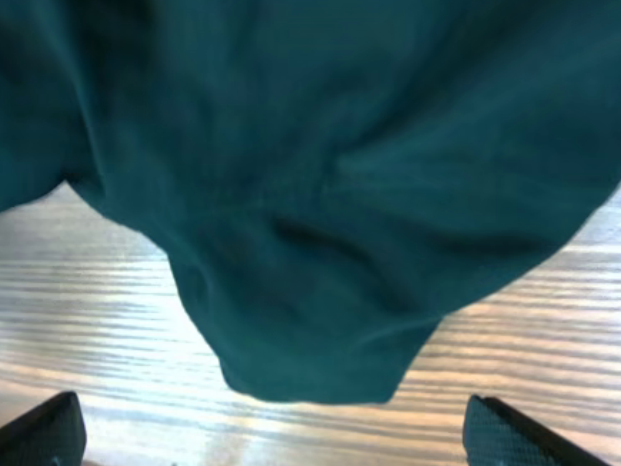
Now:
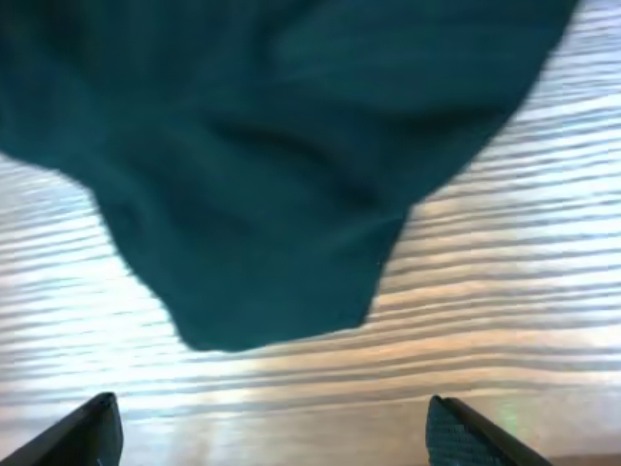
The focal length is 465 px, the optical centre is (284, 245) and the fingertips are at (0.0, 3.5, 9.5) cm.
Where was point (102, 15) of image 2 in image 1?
[196, 126]
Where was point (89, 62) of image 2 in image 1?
[180, 161]
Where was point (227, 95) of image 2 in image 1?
[293, 198]
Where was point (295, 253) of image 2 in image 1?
[335, 336]
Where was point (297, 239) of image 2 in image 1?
[338, 325]
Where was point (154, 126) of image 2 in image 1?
[225, 215]
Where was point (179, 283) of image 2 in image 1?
[229, 341]
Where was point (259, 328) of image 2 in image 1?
[293, 388]
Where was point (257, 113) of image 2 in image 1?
[317, 216]
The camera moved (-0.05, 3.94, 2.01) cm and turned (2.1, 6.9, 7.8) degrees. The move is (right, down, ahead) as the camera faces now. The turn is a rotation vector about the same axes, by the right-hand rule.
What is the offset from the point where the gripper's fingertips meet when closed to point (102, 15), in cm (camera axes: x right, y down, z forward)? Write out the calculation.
Same point in image 1: (196, 126)
Lens distortion: small
With the camera's turn undone = (196, 126) rotated by (-2.1, -6.9, -7.8) degrees = (123, 158)
Shift in y = 158 − 15 = 143 px
Pixels from centre = 158 − 245 = -87 px
Depth = (focal length × move down − pixels from centre × move ahead) / shift = (465 × 3.94 − (-87) × 2.01) / 143 = (1832.1 − (-174.87)) / 143 = 2006.97 / 143 = 14.0 cm
Right of the camera = (x − centre x) × depth / focal length = (102 − 284) × 14.0 / 465 = -5.5 cm
Down from the camera = (y − centre y) × depth / focal length = (15 − 245) × 14.0 / 465 = -6.9 cm
From the fingertips = (right, down, depth) − fingertips = (-5.5, -6.9, 14.0) − (0.0, 3.5, 9.5) = (-5.5, -10.4, 4.5) cm
If I closed now, would that point be between the fingertips? no
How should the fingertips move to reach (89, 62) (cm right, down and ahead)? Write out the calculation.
Same point in image 1: (180, 161)
Lens distortion: small
With the camera's turn undone = (180, 161) rotated by (-2.1, -6.9, -7.8) degrees = (110, 195)
Shift in y = 195 − 62 = 133 px
Pixels from centre = 195 − 245 = -50 px
Depth = (focal length × move down − pixels from centre × move ahead) / shift = (465 × 3.94 − (-50) × 2.01) / 133 = (1832.1 − (-100.5)) / 133 = 1932.6 / 133 = 14.5 cm
Right of the camera = (x − centre x) × depth / focal length = (89 − 284) × 14.5 / 465 = -6.1 cm
Down from the camera = (y − centre y) × depth / focal length = (62 − 245) × 14.5 / 465 = -5.7 cm
From the fingertips = (right, down, depth) − fingertips = (-6.1, -5.7, 14.5) − (0.0, 3.5, 9.5) = (-6.1, -9.2, 5.0) cm
If I closed now, would that point be between the fingertips? no
